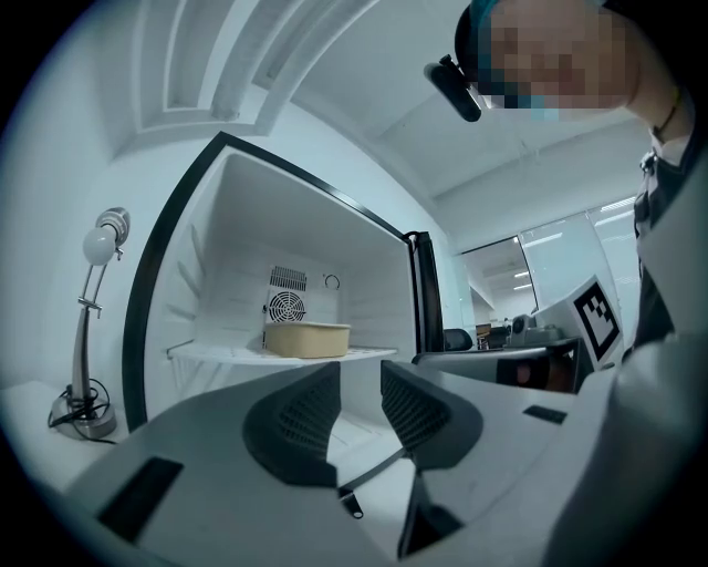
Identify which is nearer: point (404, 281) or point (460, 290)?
point (404, 281)

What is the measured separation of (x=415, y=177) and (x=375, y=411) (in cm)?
280.8

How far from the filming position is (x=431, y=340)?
300 mm

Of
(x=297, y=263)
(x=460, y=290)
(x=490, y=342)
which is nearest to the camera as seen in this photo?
(x=297, y=263)

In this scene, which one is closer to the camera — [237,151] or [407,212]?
[237,151]

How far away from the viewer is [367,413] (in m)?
0.323

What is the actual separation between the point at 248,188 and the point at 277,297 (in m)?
0.227

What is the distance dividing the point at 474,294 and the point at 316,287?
4738 mm

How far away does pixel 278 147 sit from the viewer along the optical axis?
61.9 centimetres

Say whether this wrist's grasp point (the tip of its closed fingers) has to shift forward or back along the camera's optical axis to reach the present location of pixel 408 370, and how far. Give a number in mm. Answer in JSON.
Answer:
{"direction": "back", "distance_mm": 28}

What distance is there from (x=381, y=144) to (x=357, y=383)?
7.925 ft

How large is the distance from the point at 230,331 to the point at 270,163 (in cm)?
29.7

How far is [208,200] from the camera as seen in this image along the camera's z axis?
5.74 inches

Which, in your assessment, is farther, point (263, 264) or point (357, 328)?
point (357, 328)

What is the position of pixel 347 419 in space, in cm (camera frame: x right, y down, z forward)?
(-2.0, 32.8, 33.4)

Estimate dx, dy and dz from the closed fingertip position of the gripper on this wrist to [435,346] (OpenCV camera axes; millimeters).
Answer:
(146, 71, 186)

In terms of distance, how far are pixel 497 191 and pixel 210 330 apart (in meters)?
3.436

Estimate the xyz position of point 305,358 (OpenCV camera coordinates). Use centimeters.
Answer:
(-6.5, 9.8, 20.0)

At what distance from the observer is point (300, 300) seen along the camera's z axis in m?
0.386

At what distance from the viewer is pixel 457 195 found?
2.501 m

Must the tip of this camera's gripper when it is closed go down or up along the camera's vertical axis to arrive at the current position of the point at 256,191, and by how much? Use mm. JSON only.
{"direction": "up", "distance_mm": 188}

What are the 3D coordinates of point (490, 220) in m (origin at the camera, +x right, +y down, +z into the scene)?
(2.082, -0.955, 2.087)

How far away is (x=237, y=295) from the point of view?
0.293 m

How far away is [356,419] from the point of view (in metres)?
0.328

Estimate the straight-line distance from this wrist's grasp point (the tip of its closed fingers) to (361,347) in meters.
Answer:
0.306

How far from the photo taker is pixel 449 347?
104.5 centimetres

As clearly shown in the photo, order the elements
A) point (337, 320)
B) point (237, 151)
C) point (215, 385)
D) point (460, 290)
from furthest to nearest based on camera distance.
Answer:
point (460, 290) > point (337, 320) > point (215, 385) > point (237, 151)
